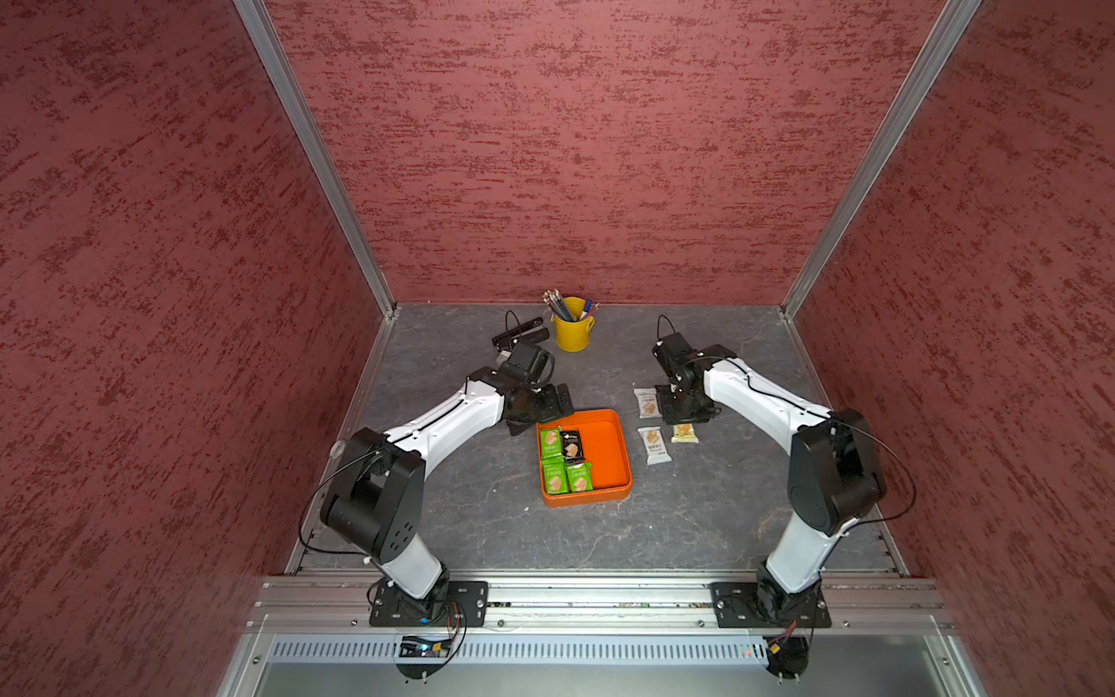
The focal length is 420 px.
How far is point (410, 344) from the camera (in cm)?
115.3
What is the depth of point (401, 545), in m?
0.481
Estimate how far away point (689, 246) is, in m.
1.111
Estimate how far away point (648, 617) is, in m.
0.746
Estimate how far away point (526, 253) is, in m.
1.127
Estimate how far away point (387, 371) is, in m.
1.096
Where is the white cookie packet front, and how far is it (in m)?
(652, 442), 0.948 m
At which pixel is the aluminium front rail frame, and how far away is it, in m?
(887, 637), 0.774 m
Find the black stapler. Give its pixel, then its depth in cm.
(533, 331), 114.6 cm
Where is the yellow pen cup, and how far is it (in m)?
(572, 336), 1.106 m
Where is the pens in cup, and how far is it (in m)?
(554, 301), 1.018 m
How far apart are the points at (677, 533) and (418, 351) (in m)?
0.776
